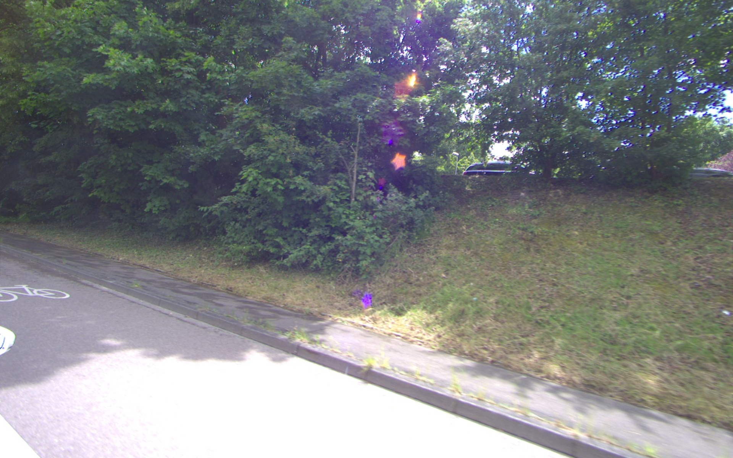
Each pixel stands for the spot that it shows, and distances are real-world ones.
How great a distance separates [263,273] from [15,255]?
6.51 metres

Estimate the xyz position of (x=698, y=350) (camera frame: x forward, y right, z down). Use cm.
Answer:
(489, 429, 139)

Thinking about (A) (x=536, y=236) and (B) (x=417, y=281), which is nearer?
(B) (x=417, y=281)

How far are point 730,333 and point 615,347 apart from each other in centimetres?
179

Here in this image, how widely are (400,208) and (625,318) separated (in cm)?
510

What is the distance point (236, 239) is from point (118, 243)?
17.7 ft

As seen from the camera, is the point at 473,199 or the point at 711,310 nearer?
the point at 711,310

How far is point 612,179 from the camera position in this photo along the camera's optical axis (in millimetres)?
10246

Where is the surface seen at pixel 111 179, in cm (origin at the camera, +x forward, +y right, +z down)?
(1168, -796, -177)

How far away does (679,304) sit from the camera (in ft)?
19.6

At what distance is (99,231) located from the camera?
13.8 metres

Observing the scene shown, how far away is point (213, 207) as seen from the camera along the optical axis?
395 inches

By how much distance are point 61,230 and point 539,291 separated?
16574 mm

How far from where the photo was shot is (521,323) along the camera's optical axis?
5913 millimetres

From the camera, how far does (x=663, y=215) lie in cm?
880

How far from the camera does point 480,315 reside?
628 cm

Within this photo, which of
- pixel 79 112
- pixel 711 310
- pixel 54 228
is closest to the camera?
pixel 711 310

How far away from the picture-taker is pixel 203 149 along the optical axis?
1015cm

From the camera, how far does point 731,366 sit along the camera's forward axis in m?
4.65

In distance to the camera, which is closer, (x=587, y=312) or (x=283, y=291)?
(x=587, y=312)

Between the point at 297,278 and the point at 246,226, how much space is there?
3.38 meters

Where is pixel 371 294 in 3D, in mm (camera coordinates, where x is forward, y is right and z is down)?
(7598, 68, 1063)

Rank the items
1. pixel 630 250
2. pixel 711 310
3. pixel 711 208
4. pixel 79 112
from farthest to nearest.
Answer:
pixel 79 112 → pixel 711 208 → pixel 630 250 → pixel 711 310
